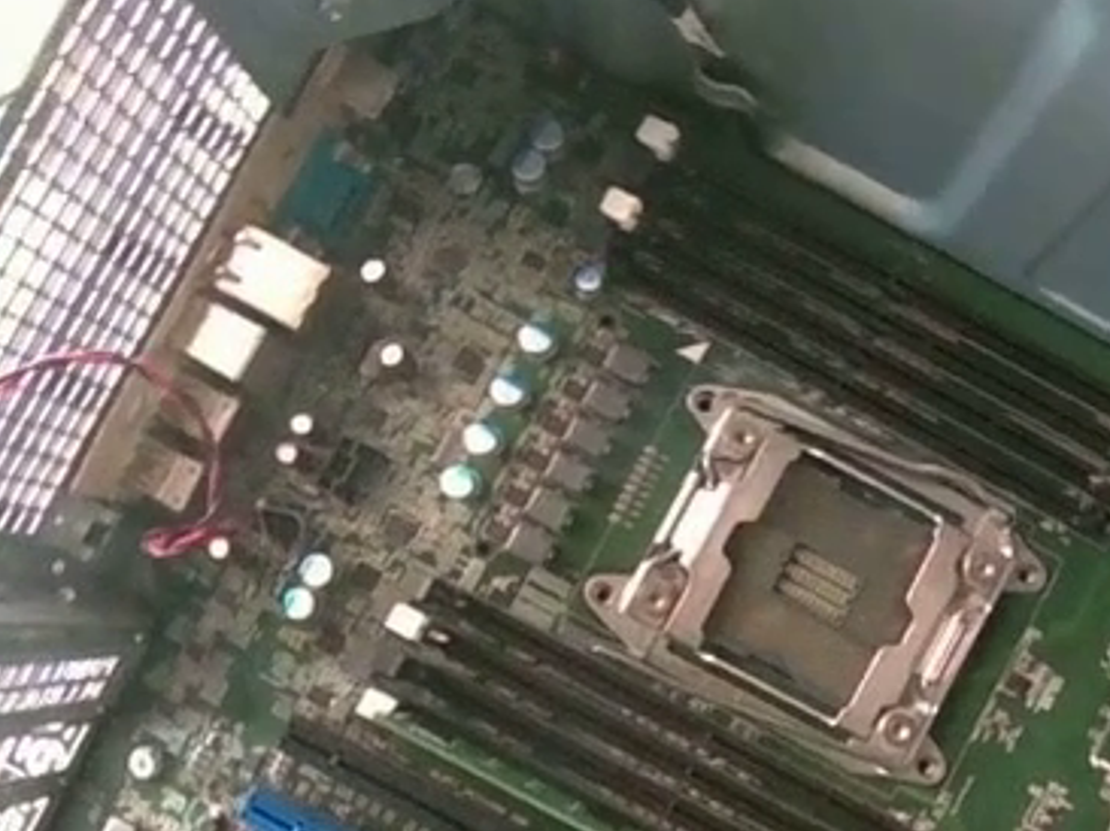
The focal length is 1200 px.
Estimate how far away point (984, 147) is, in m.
0.254
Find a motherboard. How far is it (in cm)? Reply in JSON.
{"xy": [714, 605], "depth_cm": 30.5}
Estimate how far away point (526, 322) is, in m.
0.307
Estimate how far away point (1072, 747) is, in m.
0.310
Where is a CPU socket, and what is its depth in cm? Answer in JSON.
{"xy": [823, 574], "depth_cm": 30.7}
